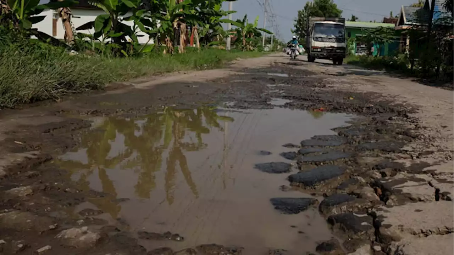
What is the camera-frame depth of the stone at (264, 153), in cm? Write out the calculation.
Edge pixels: (258, 152), (271, 153)
True size across the view ≈ 12.8 cm
Apparent size = √((271 − 258)² + (153 − 152)²) = 13 px
Focal length ≈ 430 px
Depth = focal length × true size / apparent size = 430 × 12.8 / 13 = 423.4 cm
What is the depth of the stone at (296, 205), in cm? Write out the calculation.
Edge pixels: (270, 200), (317, 200)
True size across the view ≈ 31.9 cm
Apparent size = 317 − 270 = 47 px
Depth = focal length × true size / apparent size = 430 × 31.9 / 47 = 291.9 cm
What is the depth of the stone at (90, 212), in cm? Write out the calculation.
Edge pixels: (78, 212), (102, 211)
True size across the view ≈ 14.7 cm
Apparent size = √((102 − 78)² + (212 − 211)²) = 24 px
Depth = focal length × true size / apparent size = 430 × 14.7 / 24 = 263.4 cm
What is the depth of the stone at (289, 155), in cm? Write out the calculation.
Edge pixels: (280, 154), (297, 154)
True size across the view ≈ 16.4 cm
Apparent size = 297 − 280 = 17 px
Depth = focal length × true size / apparent size = 430 × 16.4 / 17 = 414.8 cm
